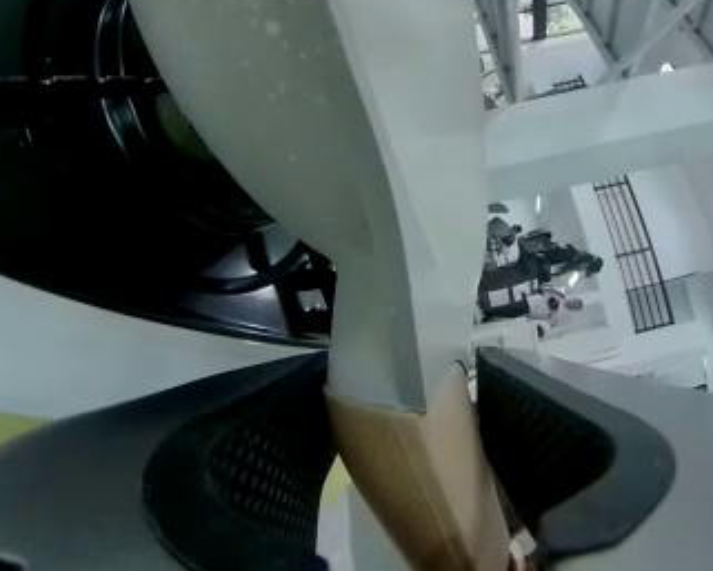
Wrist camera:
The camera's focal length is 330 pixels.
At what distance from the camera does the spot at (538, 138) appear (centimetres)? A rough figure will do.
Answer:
79 centimetres
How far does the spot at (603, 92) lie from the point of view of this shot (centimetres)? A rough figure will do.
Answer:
71 centimetres
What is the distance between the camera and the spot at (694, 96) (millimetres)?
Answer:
579 millimetres
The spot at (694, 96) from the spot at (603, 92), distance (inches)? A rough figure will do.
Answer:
12 inches
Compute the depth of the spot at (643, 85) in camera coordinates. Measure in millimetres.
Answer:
655 millimetres
